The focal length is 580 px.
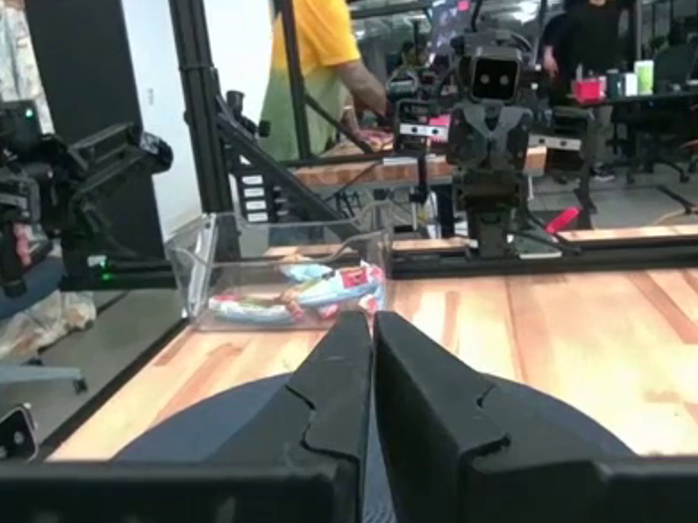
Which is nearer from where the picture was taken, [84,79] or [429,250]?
[429,250]

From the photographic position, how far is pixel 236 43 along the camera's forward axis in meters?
3.626

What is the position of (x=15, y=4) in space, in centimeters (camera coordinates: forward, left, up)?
(281.7, 169.4, 130.3)

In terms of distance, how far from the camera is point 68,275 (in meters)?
0.867

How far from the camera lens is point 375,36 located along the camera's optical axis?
451.5 cm

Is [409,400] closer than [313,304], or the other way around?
[409,400]

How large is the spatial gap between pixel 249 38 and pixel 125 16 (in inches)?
29.99

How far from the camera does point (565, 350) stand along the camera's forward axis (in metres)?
0.543

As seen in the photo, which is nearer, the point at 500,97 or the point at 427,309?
the point at 500,97

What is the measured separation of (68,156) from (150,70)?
2934 mm

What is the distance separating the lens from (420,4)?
173.97 inches

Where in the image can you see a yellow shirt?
(320, 58)

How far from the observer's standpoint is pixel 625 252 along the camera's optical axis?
29.05 inches

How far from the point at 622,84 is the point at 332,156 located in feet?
9.035

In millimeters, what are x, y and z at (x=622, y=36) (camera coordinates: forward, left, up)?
(3884, -1821, 1503)

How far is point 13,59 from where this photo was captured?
9.217 feet

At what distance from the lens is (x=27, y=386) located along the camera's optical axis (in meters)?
2.376

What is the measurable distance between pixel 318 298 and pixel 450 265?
20.1 cm
